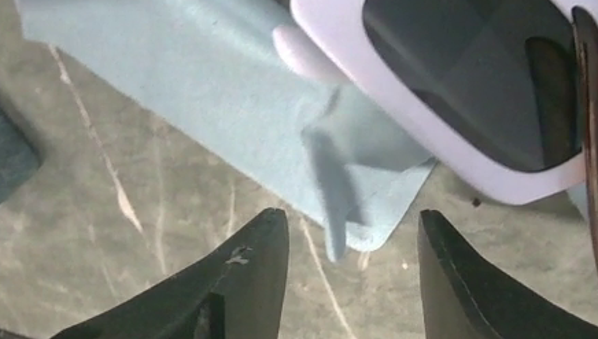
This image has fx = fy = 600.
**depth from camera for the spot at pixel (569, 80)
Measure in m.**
Depth: 0.107 meters.

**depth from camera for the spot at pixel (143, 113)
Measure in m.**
Depth: 0.201 meters.

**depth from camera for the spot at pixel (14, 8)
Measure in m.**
Depth: 0.202 meters.

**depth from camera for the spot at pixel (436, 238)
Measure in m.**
Depth: 0.117 meters.

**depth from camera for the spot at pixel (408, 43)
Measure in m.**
Depth: 0.115 meters.

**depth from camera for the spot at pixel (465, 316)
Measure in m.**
Depth: 0.079 meters.

